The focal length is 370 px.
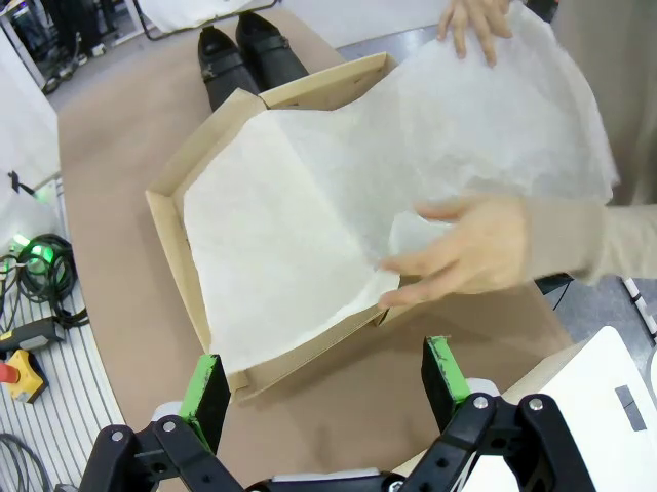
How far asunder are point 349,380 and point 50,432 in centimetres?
59.1

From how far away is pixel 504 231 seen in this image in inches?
10.58

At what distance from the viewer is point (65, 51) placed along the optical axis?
2.08 metres

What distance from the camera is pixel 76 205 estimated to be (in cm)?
54.6

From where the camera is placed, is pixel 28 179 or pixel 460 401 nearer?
pixel 460 401

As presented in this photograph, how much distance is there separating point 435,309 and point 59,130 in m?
0.82

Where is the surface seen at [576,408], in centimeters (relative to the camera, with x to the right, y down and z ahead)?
(28.3, 17.7, 33.2)

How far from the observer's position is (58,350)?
57.4 cm

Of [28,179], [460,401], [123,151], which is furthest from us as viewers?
[28,179]

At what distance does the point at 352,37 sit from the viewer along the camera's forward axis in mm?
2063

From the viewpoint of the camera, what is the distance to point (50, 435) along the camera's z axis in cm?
50.3

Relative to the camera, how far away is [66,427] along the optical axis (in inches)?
20.19

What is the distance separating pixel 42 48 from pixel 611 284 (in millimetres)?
4210

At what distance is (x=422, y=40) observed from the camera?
2.11m

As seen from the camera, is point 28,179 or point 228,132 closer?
point 228,132

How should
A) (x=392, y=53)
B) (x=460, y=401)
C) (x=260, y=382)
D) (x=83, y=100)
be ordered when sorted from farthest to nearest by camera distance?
(x=392, y=53) > (x=83, y=100) > (x=260, y=382) > (x=460, y=401)

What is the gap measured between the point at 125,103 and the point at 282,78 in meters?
0.35

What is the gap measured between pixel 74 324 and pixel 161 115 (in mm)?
441

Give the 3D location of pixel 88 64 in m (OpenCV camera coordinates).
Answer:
(-1.796, -1.421, 2.101)

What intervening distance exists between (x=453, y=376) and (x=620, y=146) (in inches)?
17.78

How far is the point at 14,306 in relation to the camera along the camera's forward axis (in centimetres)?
58.9

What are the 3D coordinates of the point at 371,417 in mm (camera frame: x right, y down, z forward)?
(51, 198, 418)

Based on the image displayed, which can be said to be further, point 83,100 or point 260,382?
point 83,100
